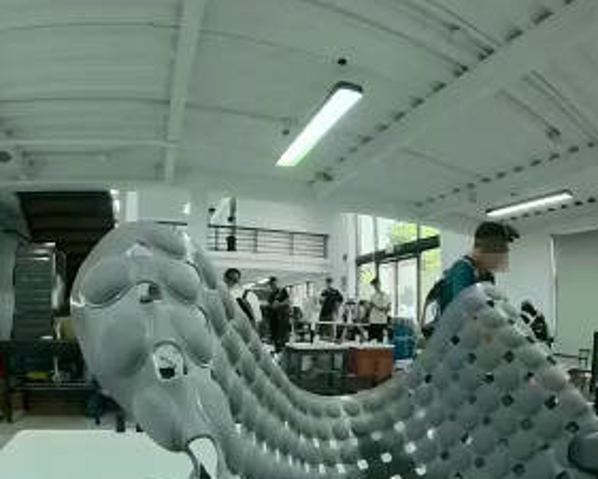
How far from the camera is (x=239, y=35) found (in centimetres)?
201.6

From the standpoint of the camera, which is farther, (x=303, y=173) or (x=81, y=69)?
(x=303, y=173)

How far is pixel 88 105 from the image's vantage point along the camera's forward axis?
7.812 ft

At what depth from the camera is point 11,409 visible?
2.03 metres

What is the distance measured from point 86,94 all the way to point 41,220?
2.41 meters

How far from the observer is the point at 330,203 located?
4.74m

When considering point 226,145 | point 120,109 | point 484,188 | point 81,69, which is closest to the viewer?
point 81,69

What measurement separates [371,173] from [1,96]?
396.5cm

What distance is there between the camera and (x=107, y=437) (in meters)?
1.05

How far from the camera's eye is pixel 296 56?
7.409ft

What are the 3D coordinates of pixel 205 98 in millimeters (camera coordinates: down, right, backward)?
(-1195, -721, -2628)

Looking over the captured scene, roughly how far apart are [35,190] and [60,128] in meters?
1.22

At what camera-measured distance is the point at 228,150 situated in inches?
137.65

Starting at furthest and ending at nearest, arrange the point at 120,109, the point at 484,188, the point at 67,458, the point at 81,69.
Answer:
the point at 484,188 > the point at 120,109 > the point at 81,69 > the point at 67,458

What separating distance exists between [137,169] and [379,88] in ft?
8.76

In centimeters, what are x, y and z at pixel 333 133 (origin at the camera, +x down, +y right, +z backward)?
(-104.3, 34.5, -329.7)

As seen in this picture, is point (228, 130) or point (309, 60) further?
point (228, 130)

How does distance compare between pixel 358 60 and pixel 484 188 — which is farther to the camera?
pixel 484 188

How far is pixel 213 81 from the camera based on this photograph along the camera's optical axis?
242.9 centimetres

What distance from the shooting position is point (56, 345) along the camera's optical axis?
8.230 feet

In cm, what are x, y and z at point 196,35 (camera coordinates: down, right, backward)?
(-122.3, -52.4, -177.5)

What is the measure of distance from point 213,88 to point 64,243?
3.22 meters

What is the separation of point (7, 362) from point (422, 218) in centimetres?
591.7
